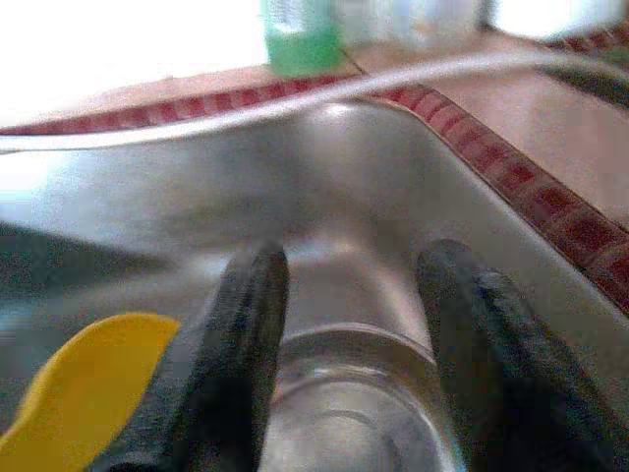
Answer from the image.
Operator: How far off is point 585,111 from point 347,259? Give it in mm. No need to be exact. Number only.
Robot: 189
Operator: How far off is point 391,267 from point 24,51? Give it in mm. No need to be exact. Number only.
Robot: 327
Operator: How far off is point 301,412 from point 487,149? Give it in mm. No need to be exact. Number only.
Robot: 196
Operator: Please report the distance between the lens and point 347,259. Give it in mm. No need to be exact. Number only.
Robot: 329
Operator: Along the viewing direction, how far away is point 24,51? Give it in mm. No need to be exact. Number only.
Robot: 297
Operator: How far is point 391,267 from where the picture was taken? Give it in mm. No need to be exact. Number only.
Robot: 309
Operator: I'd like the distance from the camera to point 487,149. Give it in mm. No need to be exact. Number only.
Robot: 201
Operator: How much further from the camera does point 301,412 appear to be than point 618,191? Give it in mm. No need to be exact. Number only.
Robot: 97
